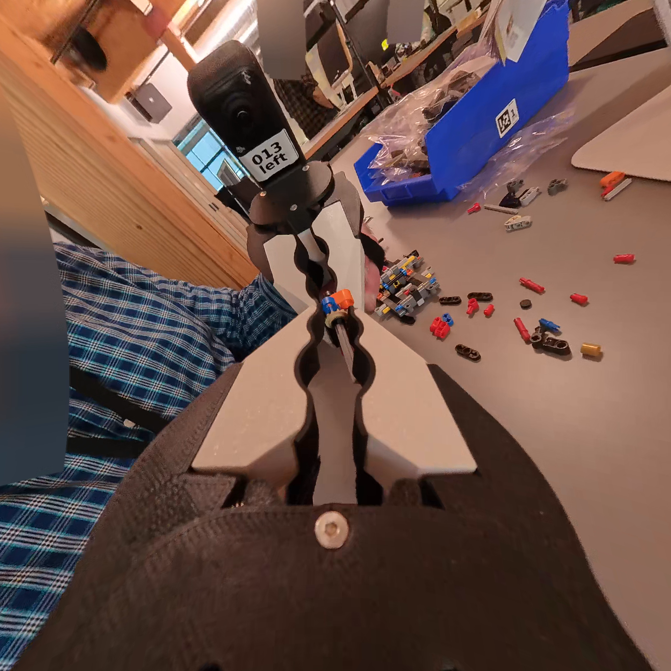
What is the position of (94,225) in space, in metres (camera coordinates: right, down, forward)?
(-0.540, -0.246, 0.631)

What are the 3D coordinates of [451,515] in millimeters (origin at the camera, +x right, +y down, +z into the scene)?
(21, 33, 52)

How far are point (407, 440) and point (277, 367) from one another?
4.6 cm

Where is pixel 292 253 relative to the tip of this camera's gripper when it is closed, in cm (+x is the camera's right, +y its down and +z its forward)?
(-3.0, -4.1, 4.1)

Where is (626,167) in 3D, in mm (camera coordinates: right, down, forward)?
(263, -151, 254)

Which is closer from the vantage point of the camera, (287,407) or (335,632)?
(335,632)

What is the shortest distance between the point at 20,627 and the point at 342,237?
0.30 meters

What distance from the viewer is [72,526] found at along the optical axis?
198 mm

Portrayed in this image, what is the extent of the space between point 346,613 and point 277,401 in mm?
48

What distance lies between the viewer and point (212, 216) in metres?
4.95

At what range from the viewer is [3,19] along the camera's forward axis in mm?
534

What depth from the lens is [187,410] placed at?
7.7 cm

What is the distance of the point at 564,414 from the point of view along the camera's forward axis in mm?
171

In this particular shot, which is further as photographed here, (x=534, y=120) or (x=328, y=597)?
(x=534, y=120)

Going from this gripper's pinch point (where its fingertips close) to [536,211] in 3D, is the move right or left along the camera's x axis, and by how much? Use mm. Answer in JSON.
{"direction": "right", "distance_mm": 212}

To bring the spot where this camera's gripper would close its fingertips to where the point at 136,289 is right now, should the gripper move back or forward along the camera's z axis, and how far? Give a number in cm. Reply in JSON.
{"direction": "forward", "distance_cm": 20.2}

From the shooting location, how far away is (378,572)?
0.146 feet

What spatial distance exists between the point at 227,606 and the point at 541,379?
21.8 centimetres

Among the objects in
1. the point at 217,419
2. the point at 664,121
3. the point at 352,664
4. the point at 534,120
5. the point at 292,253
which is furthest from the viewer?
the point at 534,120

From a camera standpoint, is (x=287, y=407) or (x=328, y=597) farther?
(x=287, y=407)

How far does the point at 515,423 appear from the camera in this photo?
185 mm

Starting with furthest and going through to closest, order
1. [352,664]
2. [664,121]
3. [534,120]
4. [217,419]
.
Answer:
[534,120], [664,121], [217,419], [352,664]

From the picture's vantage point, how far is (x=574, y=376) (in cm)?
18.1

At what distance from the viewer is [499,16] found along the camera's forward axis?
290mm

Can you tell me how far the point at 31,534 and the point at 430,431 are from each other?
0.896 ft

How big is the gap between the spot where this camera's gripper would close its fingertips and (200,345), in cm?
26.6

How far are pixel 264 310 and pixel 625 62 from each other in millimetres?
577
